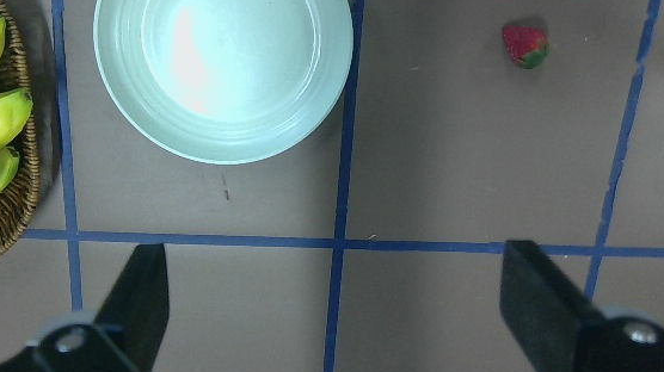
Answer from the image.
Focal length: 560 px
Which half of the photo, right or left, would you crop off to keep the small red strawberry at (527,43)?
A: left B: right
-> A
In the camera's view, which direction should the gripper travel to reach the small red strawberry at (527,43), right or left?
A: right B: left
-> A
